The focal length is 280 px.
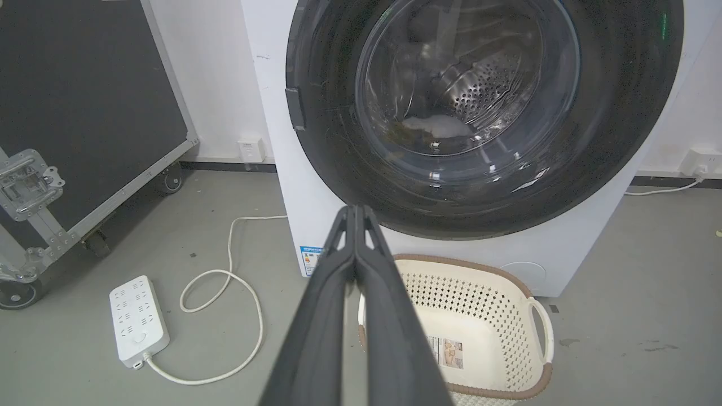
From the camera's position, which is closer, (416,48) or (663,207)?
(416,48)

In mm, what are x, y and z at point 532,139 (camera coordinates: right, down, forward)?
(270, -89, 420)

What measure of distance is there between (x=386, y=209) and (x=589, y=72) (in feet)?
1.099

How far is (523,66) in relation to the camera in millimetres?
380

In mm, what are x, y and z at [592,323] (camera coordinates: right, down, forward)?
(524, 282, 590)

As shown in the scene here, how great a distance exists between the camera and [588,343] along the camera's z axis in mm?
556

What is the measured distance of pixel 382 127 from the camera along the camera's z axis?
47.1 centimetres

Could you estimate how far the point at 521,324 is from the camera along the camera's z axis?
0.491 m

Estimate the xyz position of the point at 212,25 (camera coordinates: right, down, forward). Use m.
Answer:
(-0.478, -0.565, 0.889)

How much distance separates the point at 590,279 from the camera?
2.236 ft

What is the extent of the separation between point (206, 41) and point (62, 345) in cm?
95.4

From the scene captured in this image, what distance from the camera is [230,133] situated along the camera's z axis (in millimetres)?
1129

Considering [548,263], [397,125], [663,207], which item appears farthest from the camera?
[663,207]

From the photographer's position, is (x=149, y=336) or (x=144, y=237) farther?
(x=144, y=237)

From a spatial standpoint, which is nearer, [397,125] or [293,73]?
[293,73]

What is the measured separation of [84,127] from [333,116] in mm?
741

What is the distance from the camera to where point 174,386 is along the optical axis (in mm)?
534

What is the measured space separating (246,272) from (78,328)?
0.414 meters

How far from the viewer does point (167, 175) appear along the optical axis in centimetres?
107.5

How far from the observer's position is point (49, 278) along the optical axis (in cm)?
77.7

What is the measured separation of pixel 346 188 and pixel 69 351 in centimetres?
75.5

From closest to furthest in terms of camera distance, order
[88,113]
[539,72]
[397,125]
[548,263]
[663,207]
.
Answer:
[539,72]
[397,125]
[548,263]
[88,113]
[663,207]

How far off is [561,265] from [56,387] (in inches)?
42.62
